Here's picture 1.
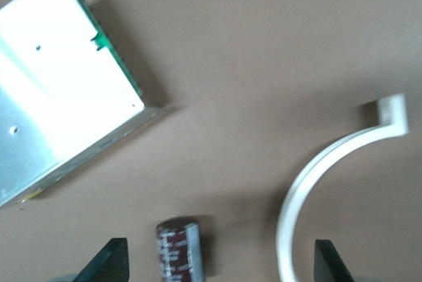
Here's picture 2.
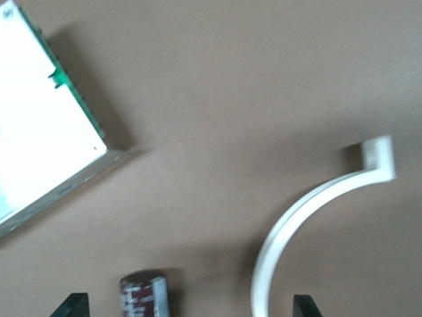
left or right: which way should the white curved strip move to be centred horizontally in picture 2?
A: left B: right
A
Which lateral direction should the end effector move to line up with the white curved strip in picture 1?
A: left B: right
B
